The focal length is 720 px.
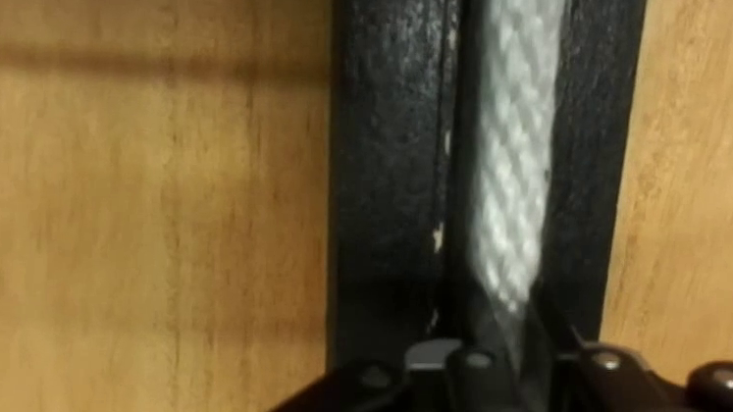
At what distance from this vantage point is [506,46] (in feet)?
0.489

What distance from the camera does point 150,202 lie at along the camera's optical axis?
0.669ft

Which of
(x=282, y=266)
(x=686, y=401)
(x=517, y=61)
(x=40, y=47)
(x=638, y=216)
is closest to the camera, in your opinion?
(x=686, y=401)

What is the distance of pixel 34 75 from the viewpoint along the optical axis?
0.190 m

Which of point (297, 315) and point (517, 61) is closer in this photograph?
point (517, 61)

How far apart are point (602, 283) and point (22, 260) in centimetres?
15.5

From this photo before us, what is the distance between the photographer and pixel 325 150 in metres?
0.211

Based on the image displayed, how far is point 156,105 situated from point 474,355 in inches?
4.62

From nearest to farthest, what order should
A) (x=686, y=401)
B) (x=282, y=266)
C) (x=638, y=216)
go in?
1. (x=686, y=401)
2. (x=282, y=266)
3. (x=638, y=216)

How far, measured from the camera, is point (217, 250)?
211mm

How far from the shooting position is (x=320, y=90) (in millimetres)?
207

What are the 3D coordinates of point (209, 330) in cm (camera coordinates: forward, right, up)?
(21.7, -4.8, -3.8)

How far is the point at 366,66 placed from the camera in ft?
0.492

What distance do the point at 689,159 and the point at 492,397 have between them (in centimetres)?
15.9

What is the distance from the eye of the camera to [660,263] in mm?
245

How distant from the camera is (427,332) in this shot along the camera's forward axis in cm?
16.5

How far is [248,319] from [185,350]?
0.021m

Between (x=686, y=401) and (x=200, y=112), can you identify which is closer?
(x=686, y=401)

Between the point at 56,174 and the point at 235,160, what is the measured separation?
4.8 centimetres

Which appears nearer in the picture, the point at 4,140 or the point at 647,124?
the point at 4,140

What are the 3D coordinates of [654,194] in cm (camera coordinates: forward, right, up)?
(23.7, 9.5, 0.4)

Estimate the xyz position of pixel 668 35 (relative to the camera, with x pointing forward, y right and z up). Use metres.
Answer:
(0.224, 0.093, 0.052)

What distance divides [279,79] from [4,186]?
0.260 feet
